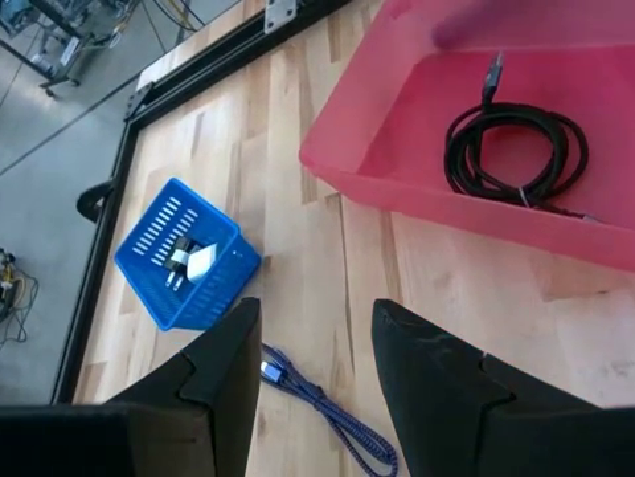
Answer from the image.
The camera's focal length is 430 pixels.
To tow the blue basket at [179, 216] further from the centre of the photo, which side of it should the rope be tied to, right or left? left
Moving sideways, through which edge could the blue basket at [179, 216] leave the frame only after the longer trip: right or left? right
